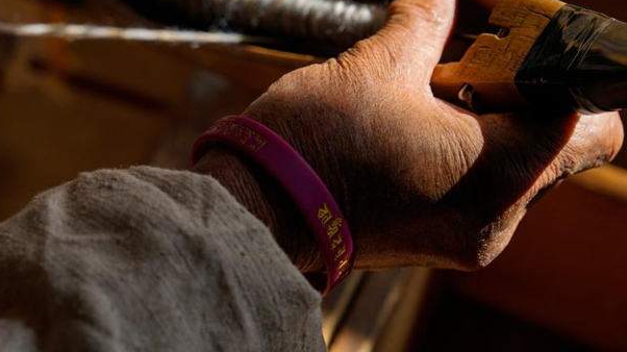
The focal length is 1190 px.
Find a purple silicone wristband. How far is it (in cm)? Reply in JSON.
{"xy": [292, 182], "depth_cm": 41.8}
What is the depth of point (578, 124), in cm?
44.7
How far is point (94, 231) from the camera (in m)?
0.383
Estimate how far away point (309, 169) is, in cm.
41.9
